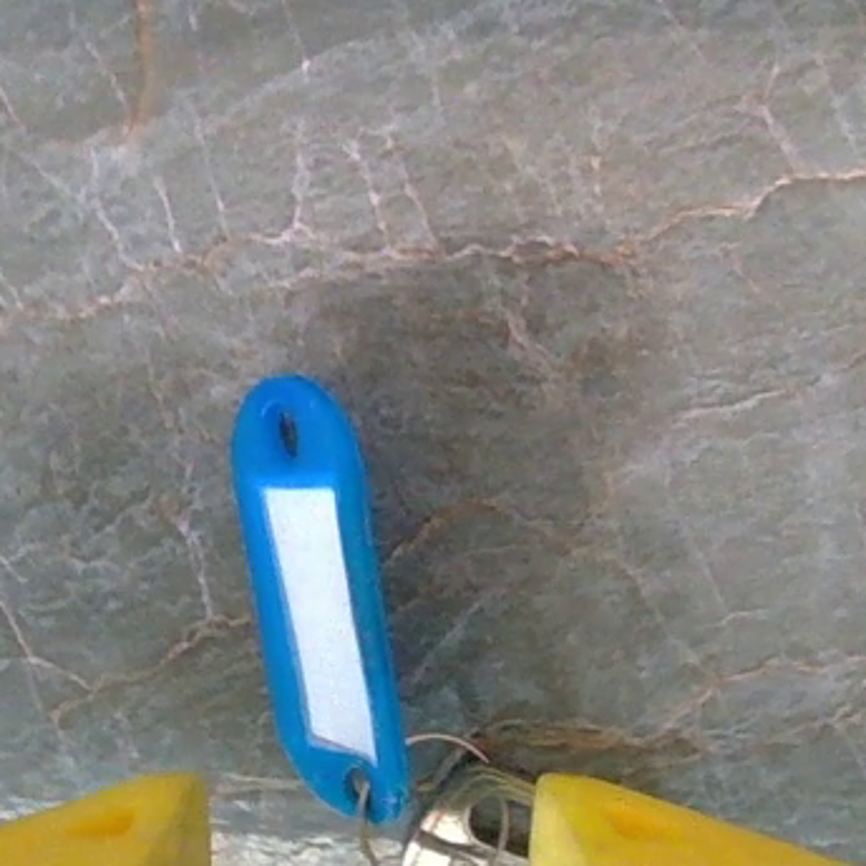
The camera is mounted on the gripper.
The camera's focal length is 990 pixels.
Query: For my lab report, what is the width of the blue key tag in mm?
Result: Around 14 millimeters
